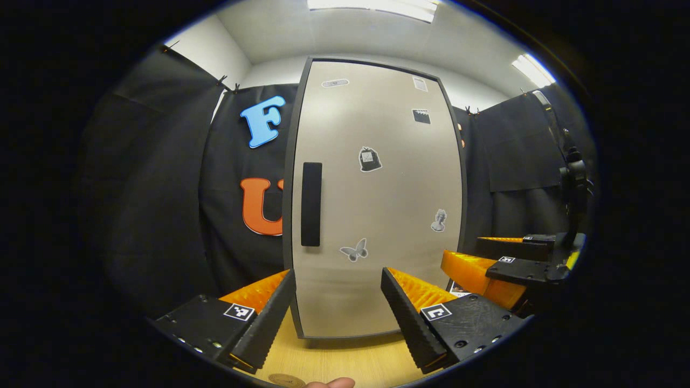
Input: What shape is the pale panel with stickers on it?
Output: It is a tall rectangle, though the wide lens makes its edges look curved.
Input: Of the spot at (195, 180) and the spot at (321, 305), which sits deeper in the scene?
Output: spot at (195, 180)
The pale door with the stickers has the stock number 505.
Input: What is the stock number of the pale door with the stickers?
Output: 505
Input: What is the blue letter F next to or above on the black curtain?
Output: The blue letter F is above an orange letter that looks like a U.
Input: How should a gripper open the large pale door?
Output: Grip its handle and pull gently.
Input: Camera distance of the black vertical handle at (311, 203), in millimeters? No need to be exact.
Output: 276
